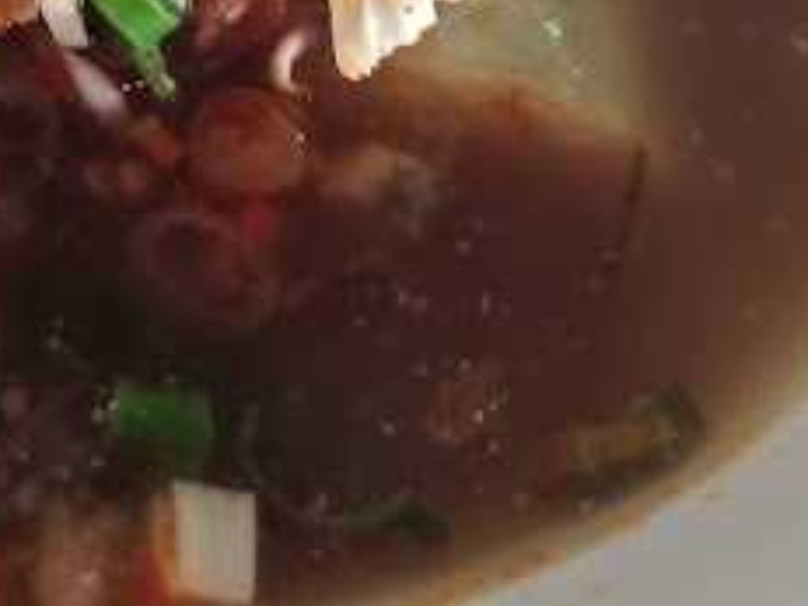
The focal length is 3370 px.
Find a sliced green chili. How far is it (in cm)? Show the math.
Location: (624, 446)
Endpoints: (543, 485), (697, 411)
Apparent span = sqrt((697 - 543)^2 + (485 - 411)^2) = 171 px
Real span ≈ 1.6 cm
Distance = focal length * real span / apparent span = 3370 * 1.6 / 171 = 31.5 cm
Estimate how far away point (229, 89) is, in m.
0.339
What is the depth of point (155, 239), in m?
0.329
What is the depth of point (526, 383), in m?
0.317
